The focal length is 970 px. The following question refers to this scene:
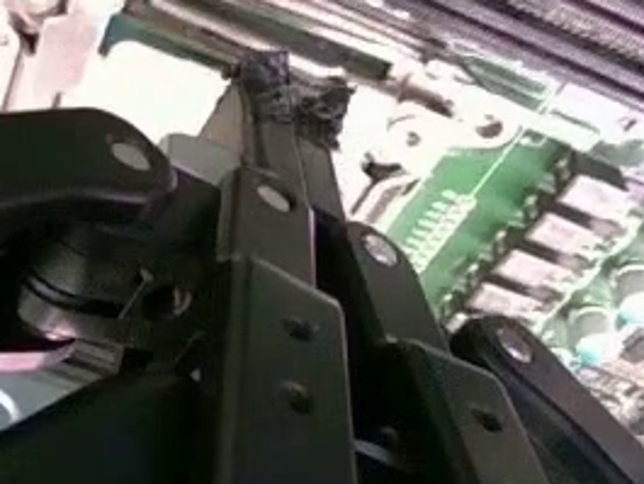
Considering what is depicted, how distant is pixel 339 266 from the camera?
4.82 inches

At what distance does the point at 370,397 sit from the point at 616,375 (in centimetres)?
12.8

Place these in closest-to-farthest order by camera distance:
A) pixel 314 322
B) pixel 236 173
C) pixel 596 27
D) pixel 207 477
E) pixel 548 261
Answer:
pixel 207 477 → pixel 314 322 → pixel 236 173 → pixel 596 27 → pixel 548 261

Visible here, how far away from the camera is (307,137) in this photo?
153 mm

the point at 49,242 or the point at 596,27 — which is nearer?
the point at 49,242

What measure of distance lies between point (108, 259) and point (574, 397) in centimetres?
5.7

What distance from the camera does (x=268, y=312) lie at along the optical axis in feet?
0.30

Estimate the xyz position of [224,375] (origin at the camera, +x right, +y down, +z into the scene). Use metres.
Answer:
(-0.008, 0.011, 0.081)

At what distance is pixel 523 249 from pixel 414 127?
0.113 feet

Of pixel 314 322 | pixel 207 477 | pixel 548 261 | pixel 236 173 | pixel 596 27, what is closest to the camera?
pixel 207 477

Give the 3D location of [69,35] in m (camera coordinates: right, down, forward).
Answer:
(-0.043, -0.035, 0.159)

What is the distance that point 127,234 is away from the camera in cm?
10.8

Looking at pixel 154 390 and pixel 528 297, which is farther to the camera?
pixel 528 297

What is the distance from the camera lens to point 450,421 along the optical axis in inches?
3.64

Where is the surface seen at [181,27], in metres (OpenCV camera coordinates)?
(-0.024, -0.036, 0.160)

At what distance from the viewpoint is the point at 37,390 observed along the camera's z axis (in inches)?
9.17

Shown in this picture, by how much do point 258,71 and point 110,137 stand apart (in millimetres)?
51

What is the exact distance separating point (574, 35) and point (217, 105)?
59 millimetres

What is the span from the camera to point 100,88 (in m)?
0.17

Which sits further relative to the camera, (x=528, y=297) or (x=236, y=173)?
(x=528, y=297)

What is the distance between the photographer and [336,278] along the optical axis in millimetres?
121

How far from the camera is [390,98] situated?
166mm

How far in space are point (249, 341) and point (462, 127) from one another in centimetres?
9.8
